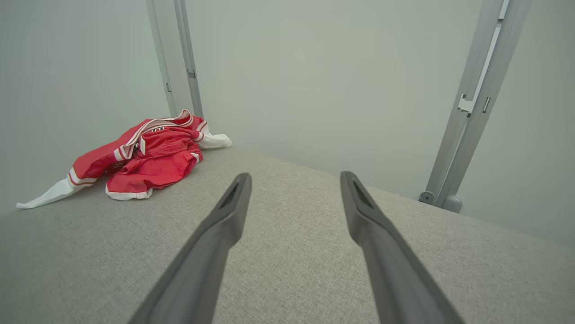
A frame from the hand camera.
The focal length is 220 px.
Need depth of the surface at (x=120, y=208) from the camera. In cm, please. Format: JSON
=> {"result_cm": 33.9}
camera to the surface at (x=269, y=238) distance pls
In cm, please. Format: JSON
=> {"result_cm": 27.6}
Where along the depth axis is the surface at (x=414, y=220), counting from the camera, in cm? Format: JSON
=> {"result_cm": 31.5}
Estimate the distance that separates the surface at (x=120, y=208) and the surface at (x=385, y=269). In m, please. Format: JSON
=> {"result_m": 0.399}
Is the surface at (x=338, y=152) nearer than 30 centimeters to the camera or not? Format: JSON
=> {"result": false}
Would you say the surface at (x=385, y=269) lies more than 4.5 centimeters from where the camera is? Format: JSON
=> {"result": true}
